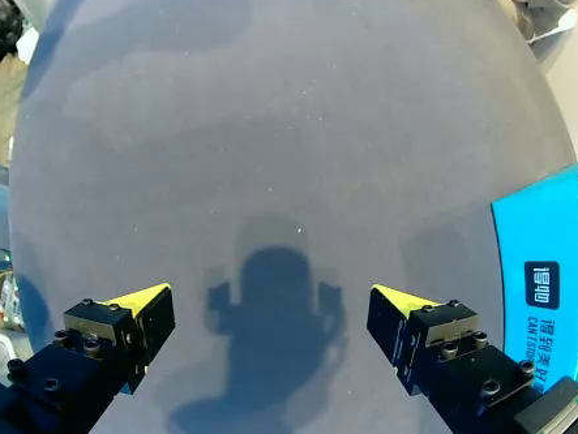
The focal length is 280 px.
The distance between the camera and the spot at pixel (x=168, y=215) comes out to 25.7 cm.
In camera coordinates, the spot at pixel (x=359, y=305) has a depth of 26.0 cm.
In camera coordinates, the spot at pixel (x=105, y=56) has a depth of 26.8 cm.
